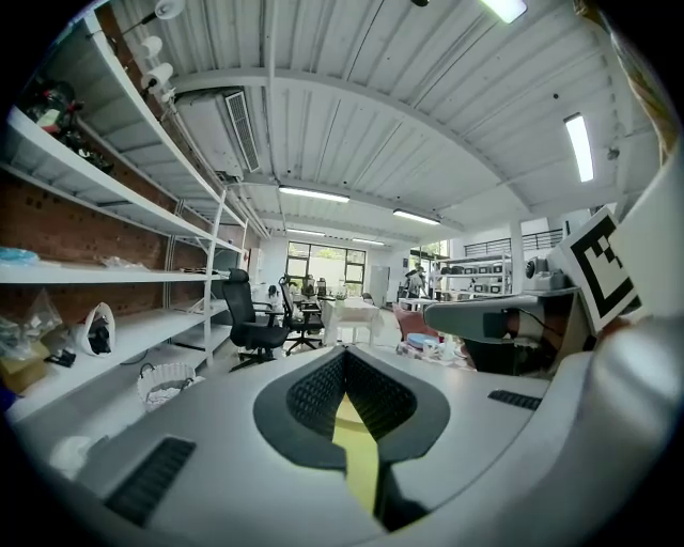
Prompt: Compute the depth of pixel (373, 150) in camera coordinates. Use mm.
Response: Around 1959 millimetres

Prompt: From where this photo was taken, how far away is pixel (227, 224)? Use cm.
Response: Around 237.5 centimetres

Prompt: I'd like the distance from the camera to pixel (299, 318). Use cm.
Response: Around 240.6 centimetres

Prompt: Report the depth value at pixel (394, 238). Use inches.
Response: Around 210.9 inches

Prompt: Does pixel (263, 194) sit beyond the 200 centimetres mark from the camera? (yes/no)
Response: Yes

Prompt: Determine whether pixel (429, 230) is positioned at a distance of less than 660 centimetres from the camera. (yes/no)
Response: Yes

